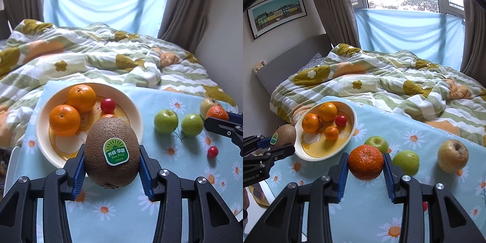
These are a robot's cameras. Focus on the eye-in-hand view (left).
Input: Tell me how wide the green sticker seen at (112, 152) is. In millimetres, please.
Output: 18 mm
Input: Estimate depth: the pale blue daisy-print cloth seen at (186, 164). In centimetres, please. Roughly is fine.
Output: 23 cm
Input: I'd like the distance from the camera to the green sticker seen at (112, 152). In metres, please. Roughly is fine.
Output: 0.09 m
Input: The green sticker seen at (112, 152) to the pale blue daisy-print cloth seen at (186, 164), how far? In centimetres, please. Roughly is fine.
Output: 22 cm
